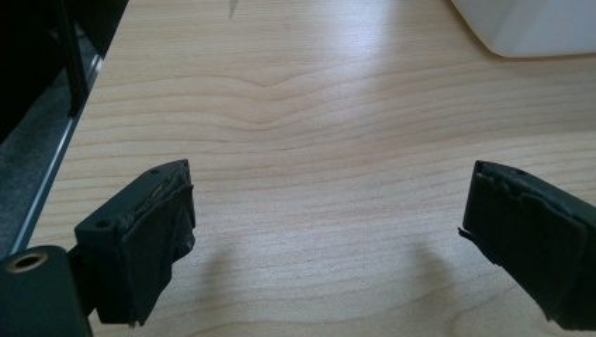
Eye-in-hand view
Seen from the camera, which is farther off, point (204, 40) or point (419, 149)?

Point (204, 40).

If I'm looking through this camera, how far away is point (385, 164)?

About 12.7 cm.

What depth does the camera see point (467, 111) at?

About 14.3 cm.

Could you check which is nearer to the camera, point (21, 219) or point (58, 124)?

Point (21, 219).

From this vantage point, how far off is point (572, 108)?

About 14.3 cm.

